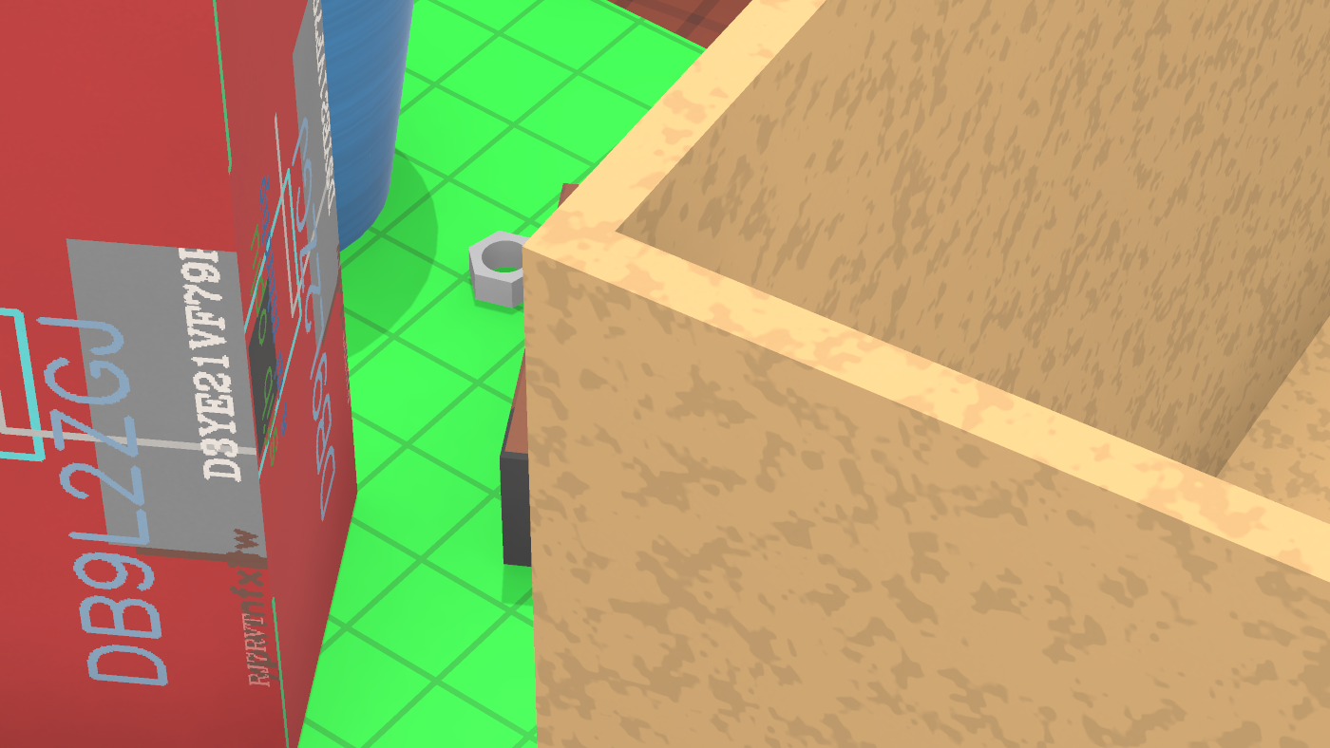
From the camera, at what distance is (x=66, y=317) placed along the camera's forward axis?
0.585 meters

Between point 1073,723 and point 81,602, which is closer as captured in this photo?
point 1073,723

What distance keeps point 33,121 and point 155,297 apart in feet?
0.117

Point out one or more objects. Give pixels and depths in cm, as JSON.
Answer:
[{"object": "nut", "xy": [493, 258], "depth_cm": 74.5}]

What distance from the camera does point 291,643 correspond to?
64.6cm

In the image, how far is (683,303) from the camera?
0.421 meters

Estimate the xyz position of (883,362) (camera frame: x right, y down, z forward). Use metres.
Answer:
(0.023, -0.001, 0.415)

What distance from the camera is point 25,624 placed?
635 mm

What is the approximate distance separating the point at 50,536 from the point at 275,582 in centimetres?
3.6

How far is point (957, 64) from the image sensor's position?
0.506 meters

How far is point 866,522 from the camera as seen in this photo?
42.5 cm

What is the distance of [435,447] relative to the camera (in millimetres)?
713

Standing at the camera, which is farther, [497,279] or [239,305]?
[497,279]

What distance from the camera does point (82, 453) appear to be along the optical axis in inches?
23.83

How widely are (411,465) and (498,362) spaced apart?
31 mm

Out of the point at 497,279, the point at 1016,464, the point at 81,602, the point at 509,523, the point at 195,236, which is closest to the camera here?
the point at 1016,464

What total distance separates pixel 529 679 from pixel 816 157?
21.8 cm

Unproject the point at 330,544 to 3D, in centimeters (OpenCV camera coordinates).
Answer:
(-5.8, 2.9, 67.8)
